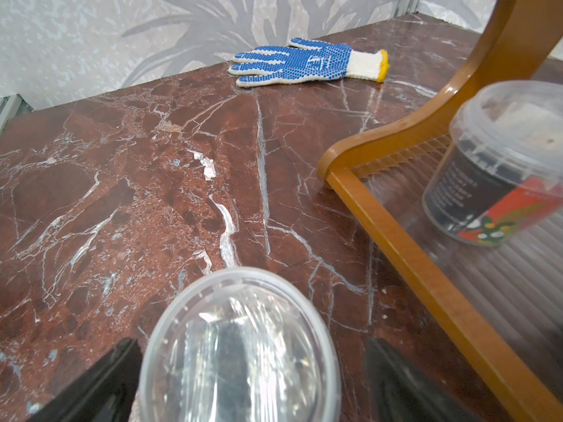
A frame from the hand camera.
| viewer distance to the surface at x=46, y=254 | 16.9 cm. |
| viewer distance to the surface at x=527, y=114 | 13.9 cm. |
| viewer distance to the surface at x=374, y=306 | 15.8 cm. |
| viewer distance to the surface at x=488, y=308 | 15.9 cm. |
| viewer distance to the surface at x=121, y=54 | 35.8 cm. |
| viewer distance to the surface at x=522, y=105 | 14.3 cm. |
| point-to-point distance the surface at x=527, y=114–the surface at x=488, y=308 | 10.3 cm. |
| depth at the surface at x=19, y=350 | 13.0 cm. |
